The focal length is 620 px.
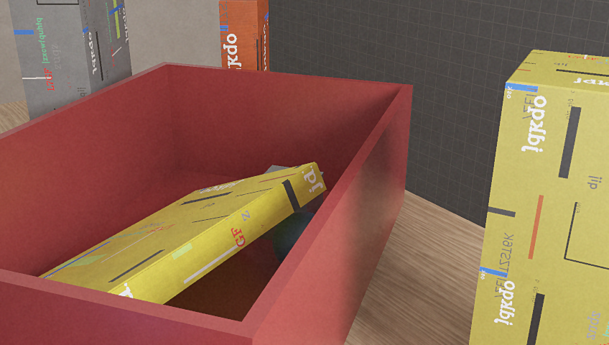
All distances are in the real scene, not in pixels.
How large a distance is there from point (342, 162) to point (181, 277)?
286 mm

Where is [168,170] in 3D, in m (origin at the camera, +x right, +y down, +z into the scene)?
(-0.147, -0.002, 0.669)

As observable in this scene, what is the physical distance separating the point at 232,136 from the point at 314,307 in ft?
1.13

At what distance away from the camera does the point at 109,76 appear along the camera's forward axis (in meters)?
0.61

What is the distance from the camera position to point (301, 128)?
61.5 cm

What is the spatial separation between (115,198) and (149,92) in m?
0.11

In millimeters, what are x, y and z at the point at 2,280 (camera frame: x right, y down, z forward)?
(-135, 48, 276)

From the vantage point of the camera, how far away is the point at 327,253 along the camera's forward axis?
13.43 inches

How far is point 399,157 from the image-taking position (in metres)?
0.55

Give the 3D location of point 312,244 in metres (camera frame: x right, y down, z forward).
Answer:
(0.004, 0.036, 0.308)

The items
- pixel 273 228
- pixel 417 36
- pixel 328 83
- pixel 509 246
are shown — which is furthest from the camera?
pixel 417 36

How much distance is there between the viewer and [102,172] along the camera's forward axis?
55.6 cm

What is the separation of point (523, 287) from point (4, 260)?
1.191ft

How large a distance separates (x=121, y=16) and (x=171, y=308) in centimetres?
48.3

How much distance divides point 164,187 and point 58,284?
0.37m

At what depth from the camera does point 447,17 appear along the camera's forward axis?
2.486 feet

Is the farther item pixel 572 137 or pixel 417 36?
pixel 417 36

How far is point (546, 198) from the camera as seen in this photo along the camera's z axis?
0.905 feet

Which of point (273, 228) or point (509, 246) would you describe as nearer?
point (509, 246)

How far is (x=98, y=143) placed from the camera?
544mm

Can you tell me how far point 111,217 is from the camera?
57.9cm

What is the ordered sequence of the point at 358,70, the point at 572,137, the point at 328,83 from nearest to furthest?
the point at 572,137
the point at 328,83
the point at 358,70

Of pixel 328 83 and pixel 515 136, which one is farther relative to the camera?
pixel 328 83
